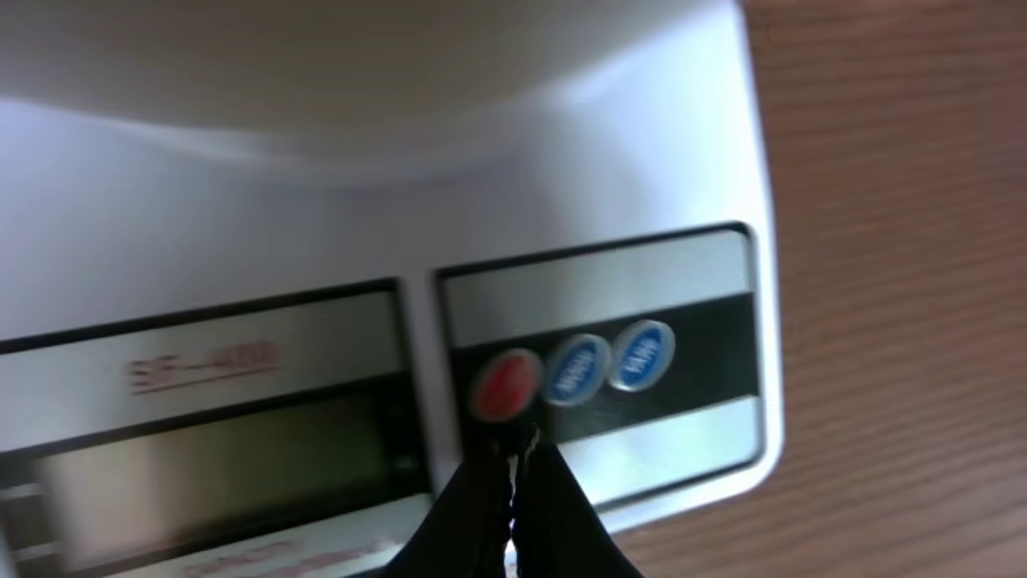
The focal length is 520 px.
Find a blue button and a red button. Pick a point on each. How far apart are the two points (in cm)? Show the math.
Blue button: pixel (644, 345), depth ≈ 10.6 cm
Red button: pixel (507, 379), depth ≈ 10.0 cm
Offset across the image ≈ 2.8 cm
Depth offset = 10.6 − 10.0 = 0.6 cm
Straight-line distance = √(offset across the image² + depth offset²) = √(2.8² + 0.6²) = 2.9 cm
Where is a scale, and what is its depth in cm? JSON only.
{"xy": [300, 315], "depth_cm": 8.9}
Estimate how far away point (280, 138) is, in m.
0.09
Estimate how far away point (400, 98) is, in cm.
9.6
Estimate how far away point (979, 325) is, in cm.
15.1
